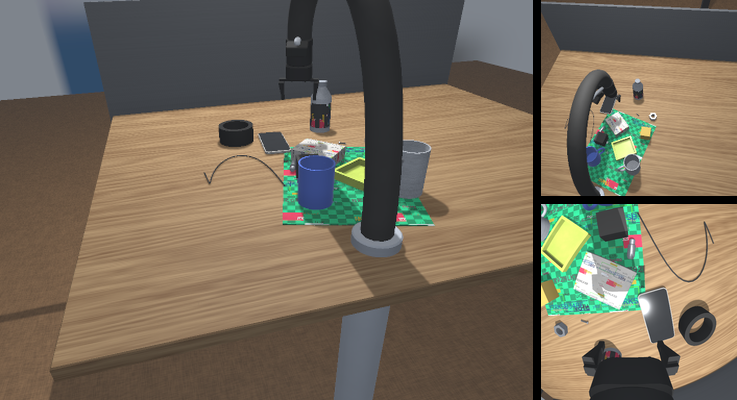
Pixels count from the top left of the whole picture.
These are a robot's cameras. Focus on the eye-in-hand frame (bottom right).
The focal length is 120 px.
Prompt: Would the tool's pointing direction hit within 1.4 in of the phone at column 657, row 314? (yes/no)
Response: no

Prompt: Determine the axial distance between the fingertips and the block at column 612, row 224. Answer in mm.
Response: About 62 mm along the axis.

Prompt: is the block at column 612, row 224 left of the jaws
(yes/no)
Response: yes

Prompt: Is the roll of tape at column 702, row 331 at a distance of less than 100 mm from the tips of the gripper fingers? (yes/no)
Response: no

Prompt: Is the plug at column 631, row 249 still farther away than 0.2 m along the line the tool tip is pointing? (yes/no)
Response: no

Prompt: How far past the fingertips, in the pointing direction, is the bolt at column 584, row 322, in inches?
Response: About 5.4 in, forward only.

